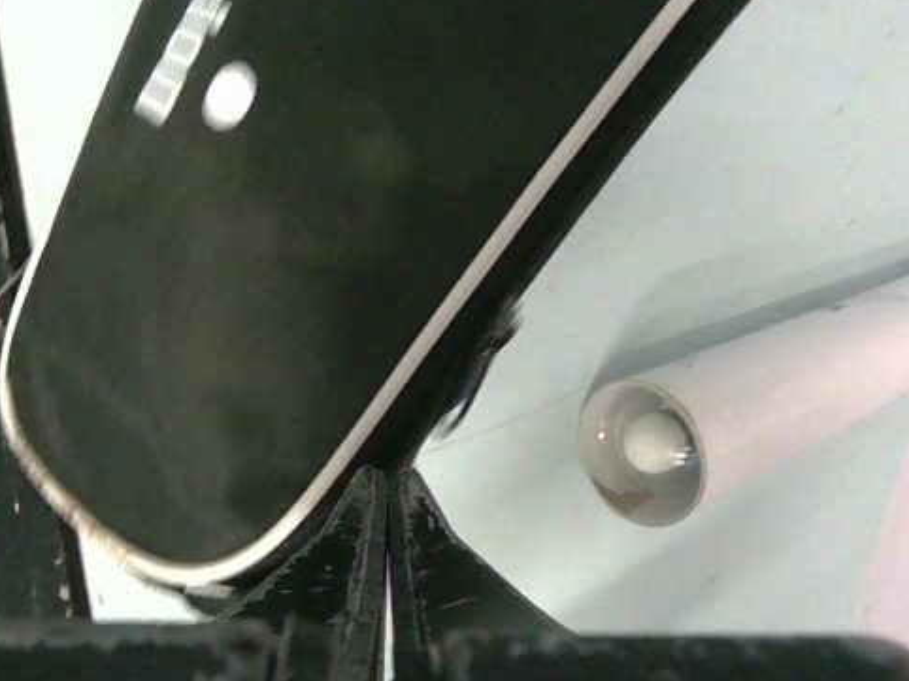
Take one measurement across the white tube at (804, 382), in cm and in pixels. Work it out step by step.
Actual size ~ 6.0 cm
Edges: (783, 323), (824, 439)
Apparent size = sqrt((824 - 783)**2 + (439 - 323)**2) = 123 px
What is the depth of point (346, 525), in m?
0.110
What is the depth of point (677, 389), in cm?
33.8
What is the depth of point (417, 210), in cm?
14.2
